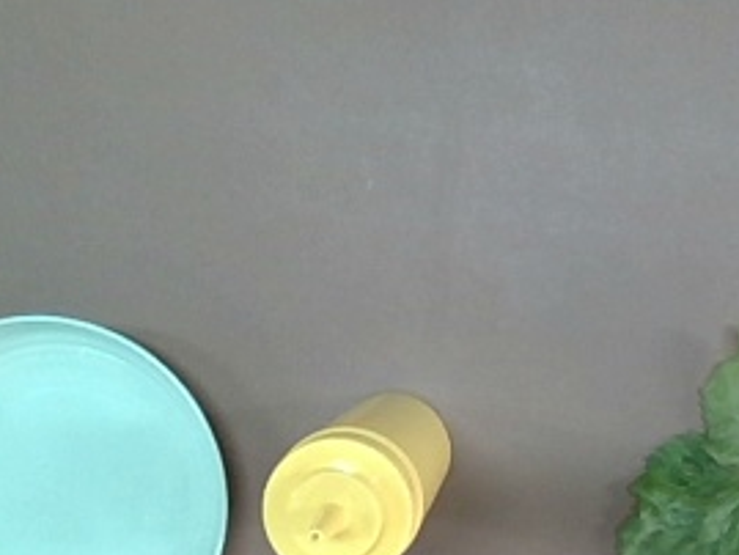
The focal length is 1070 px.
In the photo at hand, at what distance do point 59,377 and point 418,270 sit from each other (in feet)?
0.675

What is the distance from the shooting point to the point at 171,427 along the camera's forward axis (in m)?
0.597

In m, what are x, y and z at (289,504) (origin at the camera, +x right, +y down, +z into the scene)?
(-0.031, 0.090, 0.424)

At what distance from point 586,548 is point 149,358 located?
257 millimetres

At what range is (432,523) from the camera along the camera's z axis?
58.3 cm

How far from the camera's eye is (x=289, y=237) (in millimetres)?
598

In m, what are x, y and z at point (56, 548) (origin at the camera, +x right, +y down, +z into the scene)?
(-0.174, 0.153, 0.611)

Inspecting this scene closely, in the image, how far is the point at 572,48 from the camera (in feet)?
1.883

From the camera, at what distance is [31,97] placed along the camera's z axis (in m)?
0.623

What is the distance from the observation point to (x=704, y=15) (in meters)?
0.562

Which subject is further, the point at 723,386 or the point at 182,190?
the point at 182,190

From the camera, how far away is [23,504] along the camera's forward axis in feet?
2.013

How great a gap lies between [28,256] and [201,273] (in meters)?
0.097

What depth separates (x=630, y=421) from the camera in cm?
56.6

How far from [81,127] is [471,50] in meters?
0.216

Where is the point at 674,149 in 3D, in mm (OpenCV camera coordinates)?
(163, -68, 564)

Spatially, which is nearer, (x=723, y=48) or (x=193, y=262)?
(x=723, y=48)

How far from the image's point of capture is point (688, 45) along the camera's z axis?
22.19 inches

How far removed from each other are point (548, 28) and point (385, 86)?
0.091m

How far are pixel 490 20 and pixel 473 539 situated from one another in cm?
28.1
